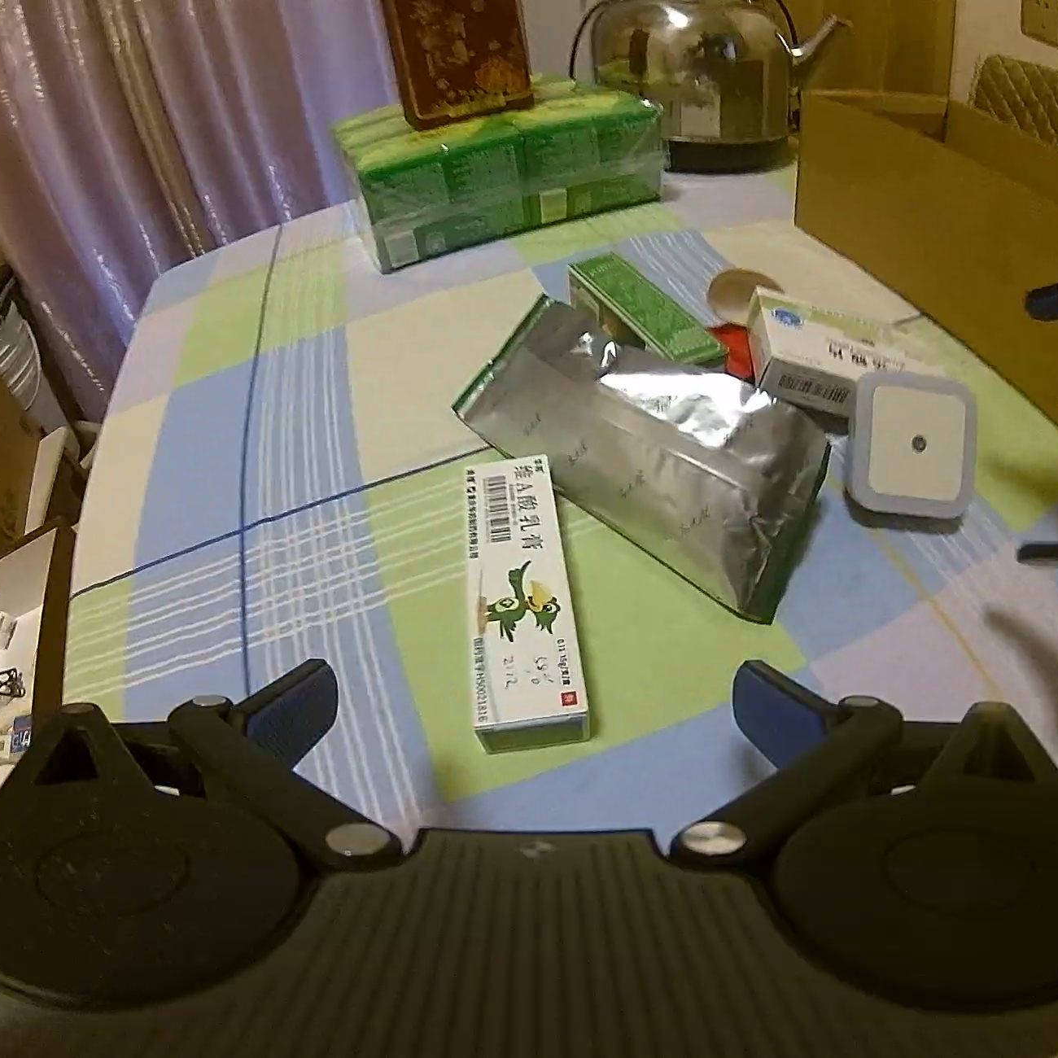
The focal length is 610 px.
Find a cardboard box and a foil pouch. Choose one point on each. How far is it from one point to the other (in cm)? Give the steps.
Cardboard box: pixel (955, 236), depth ≈ 29.9 cm
Foil pouch: pixel (653, 457), depth ≈ 24.4 cm
Offset across the image ≈ 28.0 cm
Depth offset = 29.9 − 24.4 = 5.5 cm
Straight-line distance = √(offset across the image² + depth offset²) = √(28.0² + 5.5²) = 28.5 cm
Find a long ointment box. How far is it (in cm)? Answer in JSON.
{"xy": [527, 601], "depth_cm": 22.0}
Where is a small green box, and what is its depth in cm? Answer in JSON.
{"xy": [641, 310], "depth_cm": 29.1}
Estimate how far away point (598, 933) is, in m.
0.048
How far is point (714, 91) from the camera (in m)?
0.485
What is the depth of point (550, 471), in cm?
28.2
